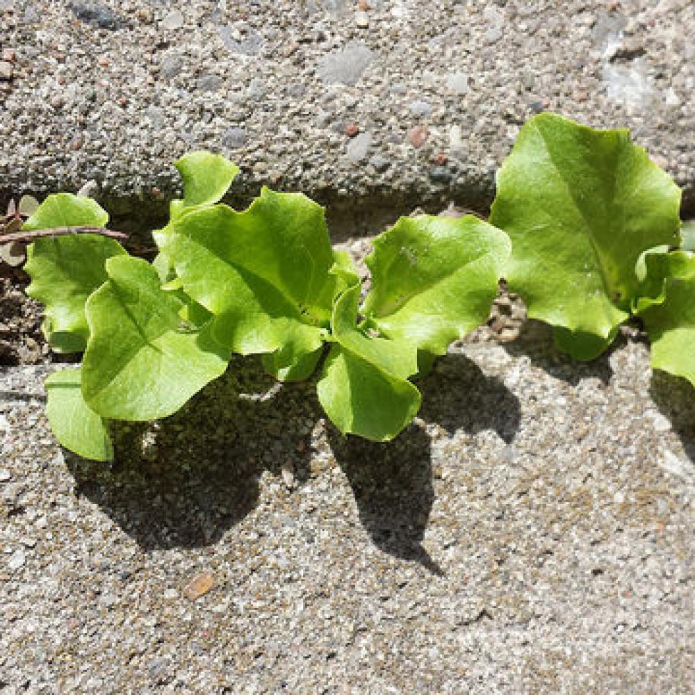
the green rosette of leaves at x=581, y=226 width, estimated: 0.08 m
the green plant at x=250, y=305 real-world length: 0.14 m
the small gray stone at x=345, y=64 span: 0.02 m
